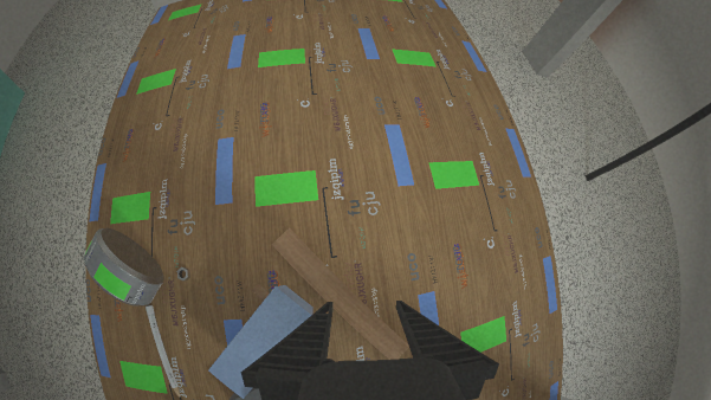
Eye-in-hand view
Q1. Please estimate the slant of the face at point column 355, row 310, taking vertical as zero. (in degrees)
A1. 90

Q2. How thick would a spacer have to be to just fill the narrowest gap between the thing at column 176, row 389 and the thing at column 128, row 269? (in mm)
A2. 12

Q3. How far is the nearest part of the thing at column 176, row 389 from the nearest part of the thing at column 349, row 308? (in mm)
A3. 156

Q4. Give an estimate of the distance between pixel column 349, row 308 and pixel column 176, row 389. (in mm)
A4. 214

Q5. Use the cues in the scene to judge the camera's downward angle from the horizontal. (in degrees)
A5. 70

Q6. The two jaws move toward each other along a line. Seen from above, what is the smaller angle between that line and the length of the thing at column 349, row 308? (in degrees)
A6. 45

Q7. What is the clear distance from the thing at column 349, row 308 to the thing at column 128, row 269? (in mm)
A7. 119

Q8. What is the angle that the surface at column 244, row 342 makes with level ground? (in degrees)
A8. 0

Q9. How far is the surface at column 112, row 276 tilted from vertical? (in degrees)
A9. 61

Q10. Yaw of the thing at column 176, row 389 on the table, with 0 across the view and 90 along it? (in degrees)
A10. 71

